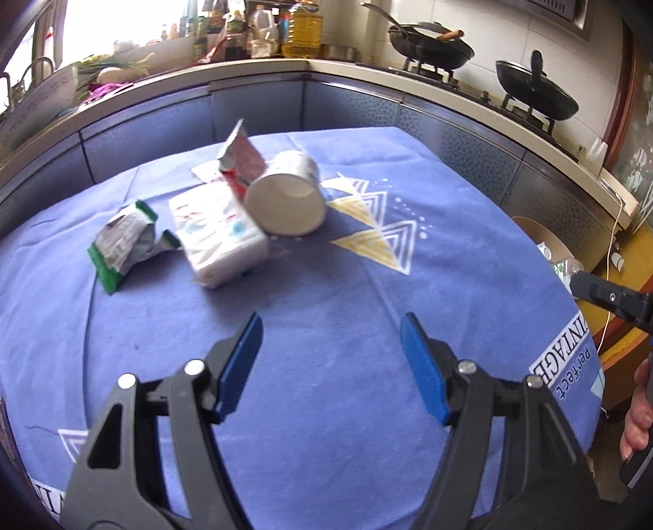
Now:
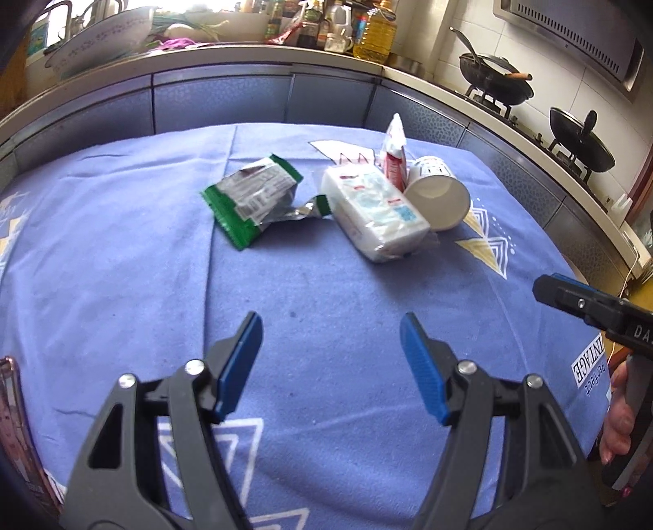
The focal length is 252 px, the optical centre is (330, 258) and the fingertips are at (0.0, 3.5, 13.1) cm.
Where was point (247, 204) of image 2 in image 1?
[111, 254]
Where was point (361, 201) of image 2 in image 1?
[188, 229]
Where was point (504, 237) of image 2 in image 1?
[411, 220]
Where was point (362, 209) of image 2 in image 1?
[187, 238]
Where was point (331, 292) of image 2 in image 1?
[166, 325]
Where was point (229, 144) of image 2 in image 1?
[126, 191]
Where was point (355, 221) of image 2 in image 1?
[184, 251]
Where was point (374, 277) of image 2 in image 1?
[208, 304]
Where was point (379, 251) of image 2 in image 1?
[202, 278]
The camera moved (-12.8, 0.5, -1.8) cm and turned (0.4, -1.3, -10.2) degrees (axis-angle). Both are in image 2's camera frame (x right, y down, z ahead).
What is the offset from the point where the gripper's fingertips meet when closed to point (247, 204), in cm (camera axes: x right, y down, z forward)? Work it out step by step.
Same point in image 1: (111, 254)
Lens distortion: too large to triangulate
Depth by eye ≈ 18.6 cm
Right of the camera ≈ -6.5 cm
Down from the camera ≈ -4.2 cm
From the fingertips = (right, down, depth) − fingertips = (-6.5, -4.2, 18.6) − (0.0, 3.5, 13.1) = (-6.5, -7.7, 5.5) cm
Would closing now pinch that exact spot? no
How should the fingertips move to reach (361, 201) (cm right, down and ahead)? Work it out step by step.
Same point in image 1: (188, 229)
Lens distortion: too large to triangulate
Depth by eye ≈ 19.6 cm
Right of the camera = (x − centre x) × depth / focal length = (361 − 330) × 19.6 / 252 = 2.4 cm
Down from the camera = (y − centre y) × depth / focal length = (201 − 258) × 19.6 / 252 = -4.4 cm
From the fingertips = (right, down, depth) − fingertips = (2.4, -4.4, 19.6) − (0.0, 3.5, 13.1) = (2.4, -7.9, 6.5) cm
Would closing now pinch that exact spot? no
